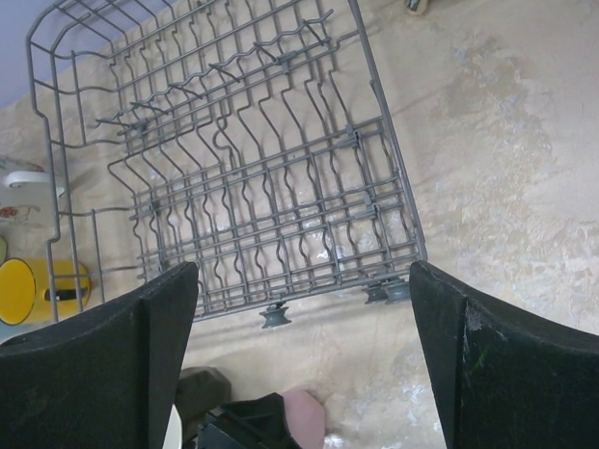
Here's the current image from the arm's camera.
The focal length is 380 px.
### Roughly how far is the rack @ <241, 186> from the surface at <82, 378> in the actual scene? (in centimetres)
That's roughly 41.5cm.

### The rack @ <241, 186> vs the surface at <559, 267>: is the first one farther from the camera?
Yes

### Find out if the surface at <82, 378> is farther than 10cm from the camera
No

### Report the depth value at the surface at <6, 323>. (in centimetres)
Maybe 49.9cm.

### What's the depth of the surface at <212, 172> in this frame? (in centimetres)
It's roughly 49.9cm from the lens.

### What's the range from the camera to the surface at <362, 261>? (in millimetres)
Close to 418mm.

